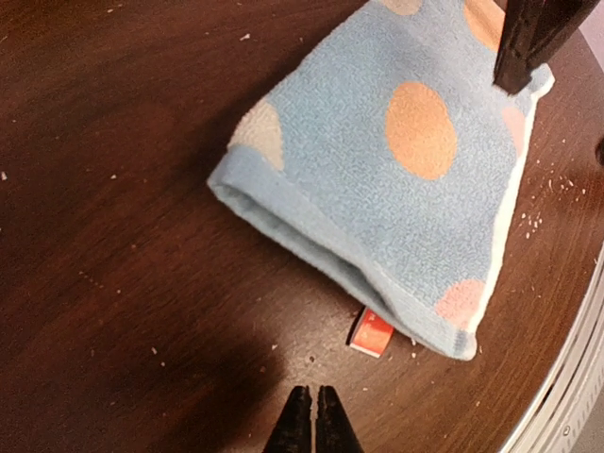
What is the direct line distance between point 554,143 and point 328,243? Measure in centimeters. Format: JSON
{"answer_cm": 25.0}
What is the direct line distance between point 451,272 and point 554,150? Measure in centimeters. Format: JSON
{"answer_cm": 19.3}
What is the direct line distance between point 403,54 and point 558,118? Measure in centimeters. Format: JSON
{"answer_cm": 20.7}
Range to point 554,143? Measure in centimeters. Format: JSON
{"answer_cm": 21.0}
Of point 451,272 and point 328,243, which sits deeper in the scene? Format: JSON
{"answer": "point 451,272"}
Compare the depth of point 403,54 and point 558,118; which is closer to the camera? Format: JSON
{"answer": "point 403,54"}
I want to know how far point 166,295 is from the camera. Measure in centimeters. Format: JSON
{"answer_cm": 10.5}
